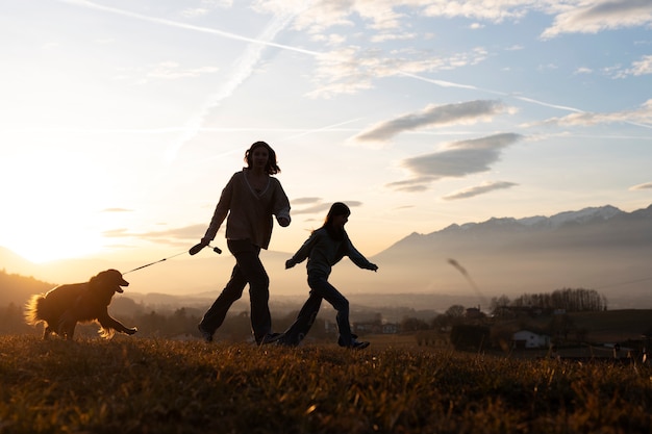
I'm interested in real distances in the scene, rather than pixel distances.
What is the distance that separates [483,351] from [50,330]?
626 centimetres

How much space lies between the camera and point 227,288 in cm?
1047

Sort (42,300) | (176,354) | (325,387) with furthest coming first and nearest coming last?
(42,300)
(176,354)
(325,387)

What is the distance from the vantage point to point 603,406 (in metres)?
4.71

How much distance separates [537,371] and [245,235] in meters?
5.31

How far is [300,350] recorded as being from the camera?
8.27 m

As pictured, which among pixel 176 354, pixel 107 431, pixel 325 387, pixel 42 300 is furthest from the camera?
pixel 42 300

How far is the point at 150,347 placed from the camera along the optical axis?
7.65 meters

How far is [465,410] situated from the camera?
185 inches

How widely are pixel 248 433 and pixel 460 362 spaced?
322cm

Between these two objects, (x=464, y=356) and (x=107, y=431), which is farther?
(x=464, y=356)

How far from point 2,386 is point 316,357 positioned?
309cm

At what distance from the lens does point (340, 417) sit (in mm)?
4332

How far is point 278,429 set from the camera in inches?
169

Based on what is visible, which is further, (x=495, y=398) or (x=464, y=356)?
(x=464, y=356)

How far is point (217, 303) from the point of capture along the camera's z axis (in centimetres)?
1058

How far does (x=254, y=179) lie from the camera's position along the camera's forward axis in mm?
10344

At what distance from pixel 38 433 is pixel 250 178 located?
259 inches

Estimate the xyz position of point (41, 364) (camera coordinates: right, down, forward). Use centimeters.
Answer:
(-261, 135, 607)

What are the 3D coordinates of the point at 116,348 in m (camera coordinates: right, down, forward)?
(-2.37, 1.48, 7.50)

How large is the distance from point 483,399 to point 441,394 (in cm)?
33

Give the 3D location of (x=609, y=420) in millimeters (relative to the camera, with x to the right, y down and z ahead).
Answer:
(1881, 1353, 4398)

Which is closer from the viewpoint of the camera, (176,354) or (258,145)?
(176,354)
